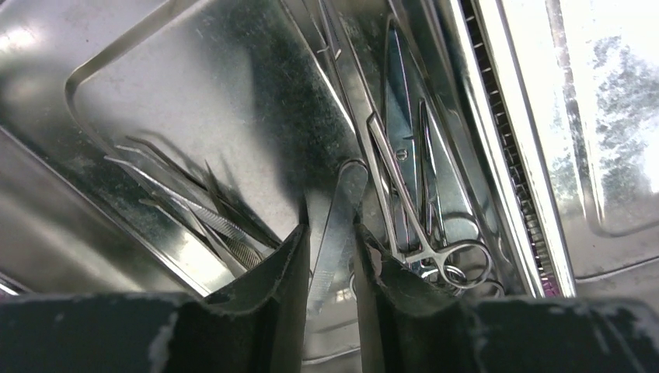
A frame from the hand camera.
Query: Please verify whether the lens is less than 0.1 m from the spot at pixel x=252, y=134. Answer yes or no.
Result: No.
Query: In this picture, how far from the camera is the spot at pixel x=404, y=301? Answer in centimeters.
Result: 6.7 cm.
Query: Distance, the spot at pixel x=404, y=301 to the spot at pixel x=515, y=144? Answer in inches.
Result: 1.9 in.
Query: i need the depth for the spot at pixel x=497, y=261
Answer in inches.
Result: 6.5 in.
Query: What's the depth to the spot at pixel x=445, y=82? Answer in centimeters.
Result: 11.6 cm.
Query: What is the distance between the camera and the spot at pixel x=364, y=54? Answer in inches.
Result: 4.4 in.
